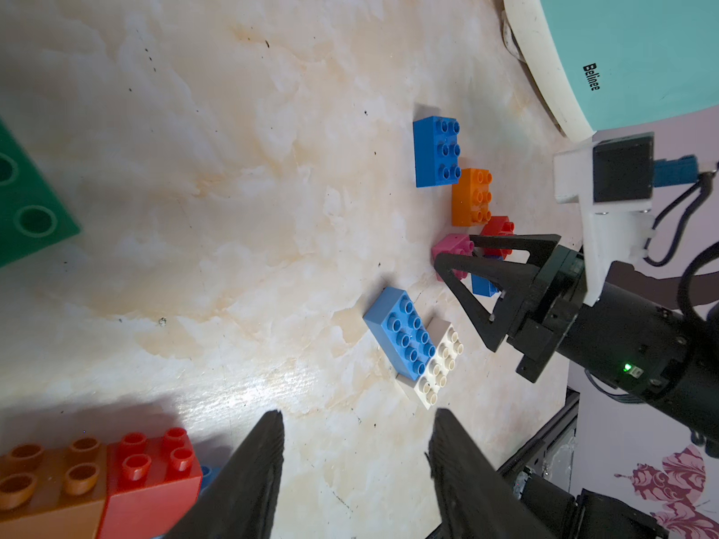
Would a person carrying the green brick @ (5,214) over to the orange brick @ (472,197) have to move it toward the right or the left side of the photo?
Answer: right
For the gripper to move toward the orange brick @ (472,197), is the correct image-space direction up or down?
Answer: up
Using the green brick @ (5,214) as the baseline, is the orange brick @ (472,197) closer to the camera or farther from it?
Answer: farther
